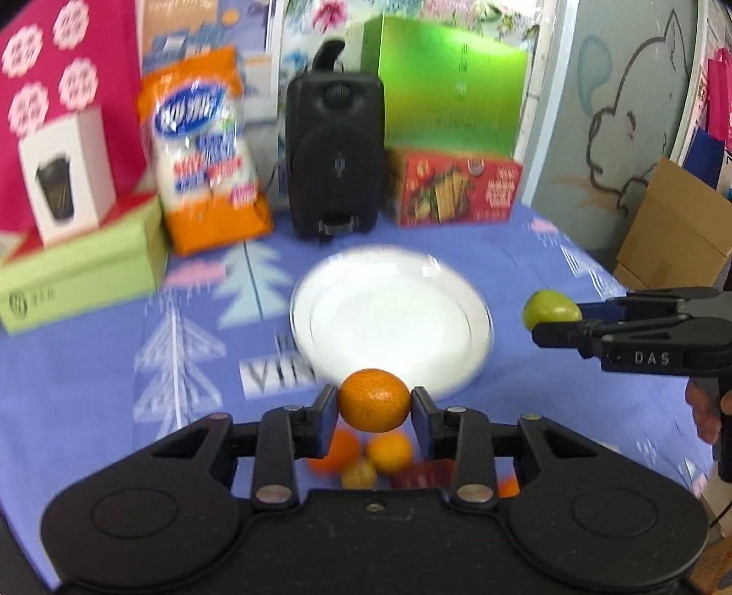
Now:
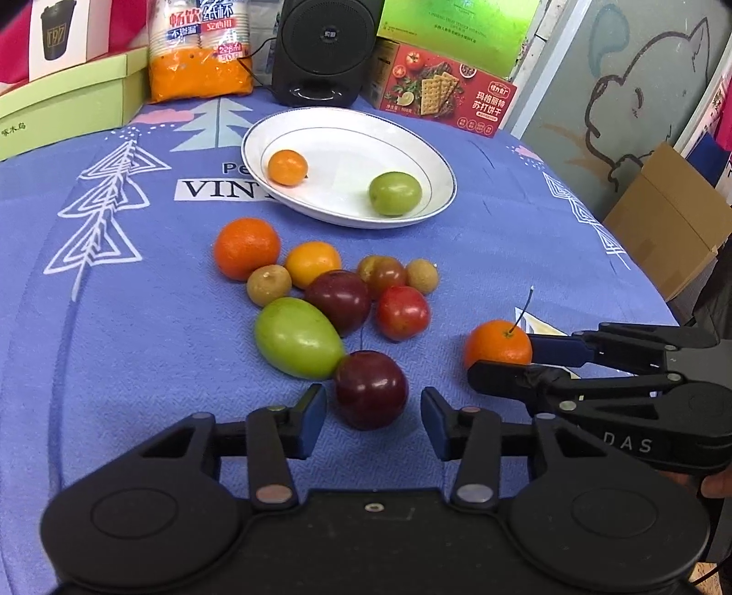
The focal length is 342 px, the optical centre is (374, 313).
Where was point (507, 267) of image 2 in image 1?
[544, 391]
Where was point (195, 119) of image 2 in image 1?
[228, 276]
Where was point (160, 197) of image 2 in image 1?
[230, 390]
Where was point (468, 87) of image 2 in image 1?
[479, 181]
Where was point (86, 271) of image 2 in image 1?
hidden
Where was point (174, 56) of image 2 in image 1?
[189, 211]
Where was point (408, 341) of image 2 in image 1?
hidden
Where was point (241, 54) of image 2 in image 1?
[255, 194]
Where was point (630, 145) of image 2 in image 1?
[632, 167]
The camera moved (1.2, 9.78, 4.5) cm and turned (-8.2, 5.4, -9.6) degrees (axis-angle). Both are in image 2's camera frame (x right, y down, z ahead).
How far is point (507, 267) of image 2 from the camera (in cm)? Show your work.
Match in image 1: (544, 391)
Lens distortion: too large to triangulate
Depth: about 27.9 cm
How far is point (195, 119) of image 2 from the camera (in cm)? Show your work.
Match in image 1: (228, 276)
Lens distortion: too large to triangulate
Depth: about 30.7 cm
